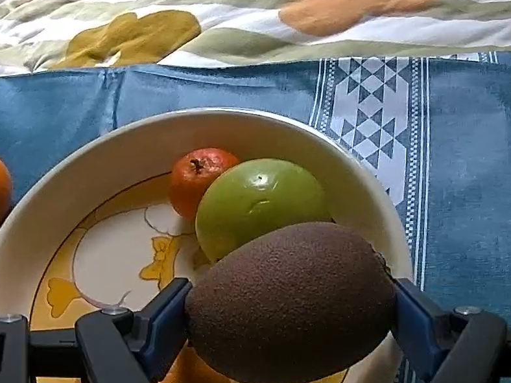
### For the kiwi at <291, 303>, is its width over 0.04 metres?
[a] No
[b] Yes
b

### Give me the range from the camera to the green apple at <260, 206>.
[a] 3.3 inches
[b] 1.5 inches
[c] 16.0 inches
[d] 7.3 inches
d

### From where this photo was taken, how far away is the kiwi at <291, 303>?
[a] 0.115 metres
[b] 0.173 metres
a

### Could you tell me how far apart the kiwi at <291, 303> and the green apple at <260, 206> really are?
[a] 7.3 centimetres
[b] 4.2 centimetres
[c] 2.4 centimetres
a

